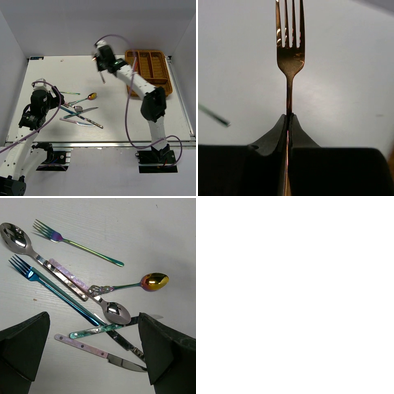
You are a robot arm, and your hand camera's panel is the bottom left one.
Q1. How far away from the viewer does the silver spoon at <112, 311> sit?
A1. 33.5 centimeters

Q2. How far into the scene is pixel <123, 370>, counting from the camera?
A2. 34.7 centimeters

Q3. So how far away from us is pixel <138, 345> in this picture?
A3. 36.7 centimeters

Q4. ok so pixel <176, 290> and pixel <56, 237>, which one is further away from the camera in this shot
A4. Pixel <176, 290>

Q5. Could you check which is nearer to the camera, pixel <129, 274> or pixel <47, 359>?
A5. Pixel <47, 359>

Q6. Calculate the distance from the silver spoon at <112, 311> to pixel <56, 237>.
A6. 19.6 centimeters

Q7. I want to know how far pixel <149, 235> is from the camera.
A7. 42.1 centimeters

